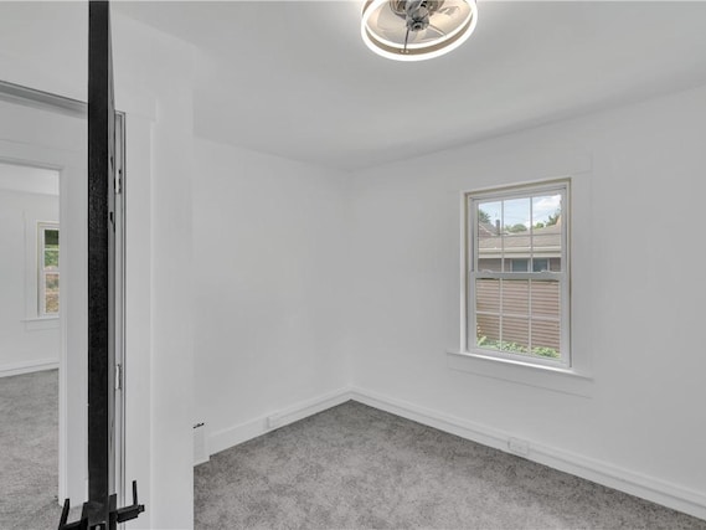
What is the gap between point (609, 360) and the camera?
245 cm

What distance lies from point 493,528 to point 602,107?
2.60 meters

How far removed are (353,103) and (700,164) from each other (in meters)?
2.02

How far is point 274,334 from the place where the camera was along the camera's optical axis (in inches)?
136

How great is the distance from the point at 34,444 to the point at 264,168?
2439mm

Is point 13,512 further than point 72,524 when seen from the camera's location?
Yes

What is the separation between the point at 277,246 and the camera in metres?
3.45

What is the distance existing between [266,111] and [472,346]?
2.44m

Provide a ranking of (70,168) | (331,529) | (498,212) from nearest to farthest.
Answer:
(70,168), (331,529), (498,212)

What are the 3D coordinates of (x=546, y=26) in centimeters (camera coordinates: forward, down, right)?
(157, -99, 81)

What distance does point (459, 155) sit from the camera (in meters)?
3.18

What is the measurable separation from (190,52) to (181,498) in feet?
6.64

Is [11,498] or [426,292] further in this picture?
[426,292]

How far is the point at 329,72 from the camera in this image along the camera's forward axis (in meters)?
1.96

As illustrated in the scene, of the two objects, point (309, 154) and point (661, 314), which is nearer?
point (661, 314)

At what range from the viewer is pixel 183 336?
5.73 feet

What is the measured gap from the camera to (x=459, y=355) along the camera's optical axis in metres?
3.20

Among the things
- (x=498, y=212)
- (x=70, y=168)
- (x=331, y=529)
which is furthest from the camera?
(x=498, y=212)

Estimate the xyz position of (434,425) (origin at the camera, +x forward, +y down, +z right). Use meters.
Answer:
(3.33, 1.41, 0.72)

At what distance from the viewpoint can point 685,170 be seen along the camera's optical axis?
2163 mm

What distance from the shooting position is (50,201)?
1.56 m

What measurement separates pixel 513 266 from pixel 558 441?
129cm

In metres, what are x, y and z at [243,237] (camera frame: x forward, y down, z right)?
(3.21, -0.23, -0.92)
